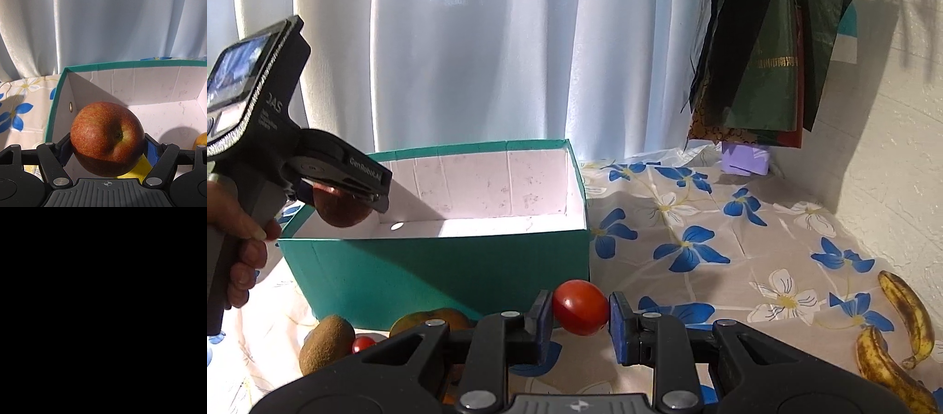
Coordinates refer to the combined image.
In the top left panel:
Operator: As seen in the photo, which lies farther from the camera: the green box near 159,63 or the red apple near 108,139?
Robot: The green box.
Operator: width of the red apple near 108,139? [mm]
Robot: Approx. 59 mm.
